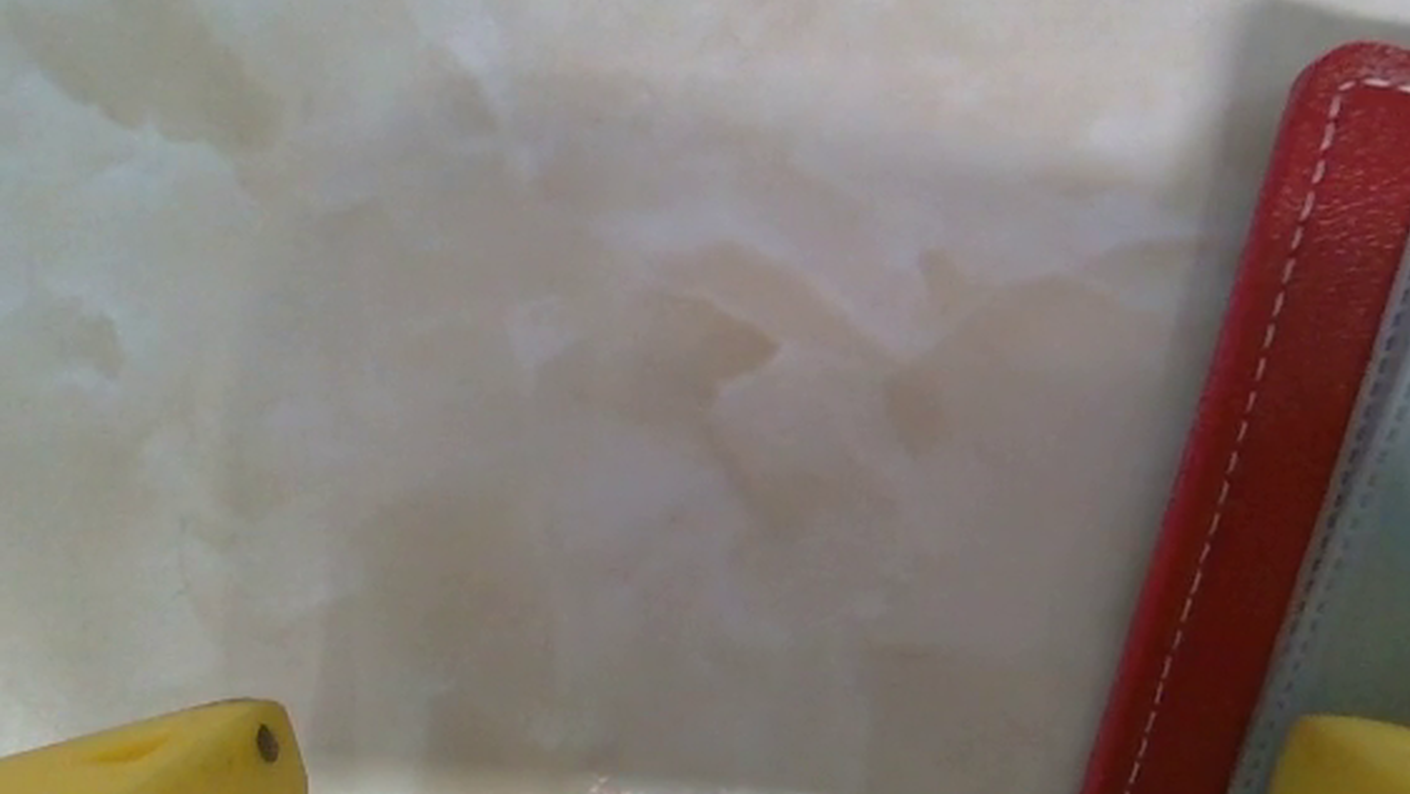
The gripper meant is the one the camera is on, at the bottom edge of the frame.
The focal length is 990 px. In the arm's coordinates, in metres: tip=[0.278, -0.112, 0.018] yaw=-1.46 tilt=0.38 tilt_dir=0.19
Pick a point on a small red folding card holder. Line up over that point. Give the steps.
Small red folding card holder: at (1368, 113)
Where the gripper would land: (793, 722)
Offset right in the image ~ 0.050 m
Offset up in the image ~ 0.060 m
Image right, in the arm's axes = (cos(yaw), sin(yaw)) = (cos(-1.46), sin(-1.46)) = (0.111, -0.994)
Image up, in the arm's axes = (-sin(yaw), cos(yaw)) = (0.994, 0.111)
Move = offset right * image right + offset up * image up = 0.050 * (0.111, -0.994) + 0.060 * (0.994, 0.111) = (0.065, -0.043) m
Target = tip + move = (0.278, -0.112) + (0.065, -0.043) = (0.343, -0.155) m
Length of the move = sqrt(0.065**2 + (-0.043)**2) = 0.078 m
Lined up to begin with (within 0.02 m)? 0.078 >= 0.02, so no
